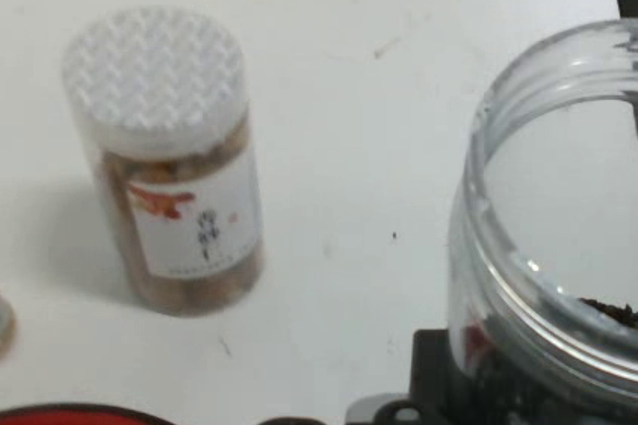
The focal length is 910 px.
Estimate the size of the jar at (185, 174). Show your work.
Physical span ~ 13.1 cm
Opposite edges: (133, 9), (227, 304)
Span in the image = sqrt((227 - 133)**2 + (304 - 9)**2) = 310 px
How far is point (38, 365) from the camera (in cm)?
39.1
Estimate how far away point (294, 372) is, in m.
0.399
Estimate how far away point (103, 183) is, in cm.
35.3
